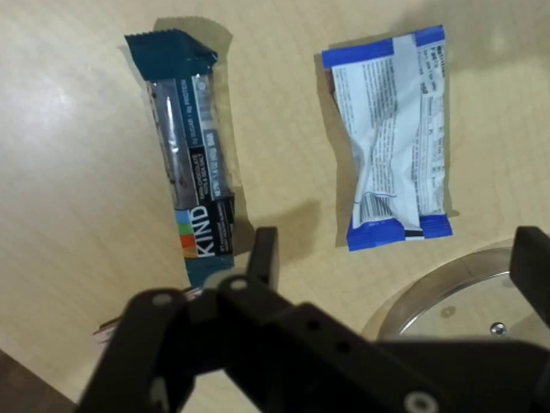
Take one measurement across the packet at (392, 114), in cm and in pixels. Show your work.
Physical span: about 13.2 cm
Opposite edges: (382, 40), (409, 239)
Span in the image = sqrt((409 - 382)^2 + (239 - 40)^2) = 201 px
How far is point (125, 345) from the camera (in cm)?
9.1
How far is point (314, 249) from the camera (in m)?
0.316
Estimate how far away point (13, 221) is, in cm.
28.5
